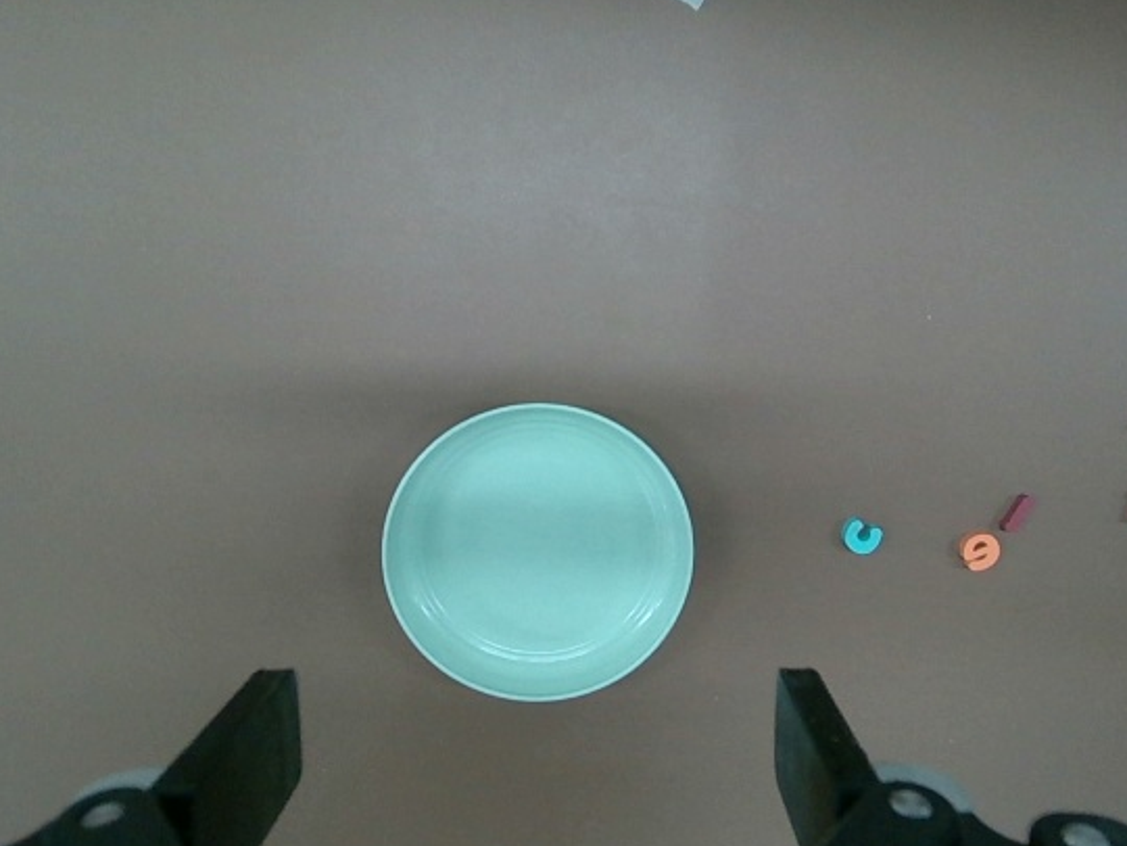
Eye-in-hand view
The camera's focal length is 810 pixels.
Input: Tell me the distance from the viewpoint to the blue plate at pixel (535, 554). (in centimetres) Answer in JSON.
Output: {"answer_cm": 53.4}
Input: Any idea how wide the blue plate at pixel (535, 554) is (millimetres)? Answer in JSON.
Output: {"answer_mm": 196}
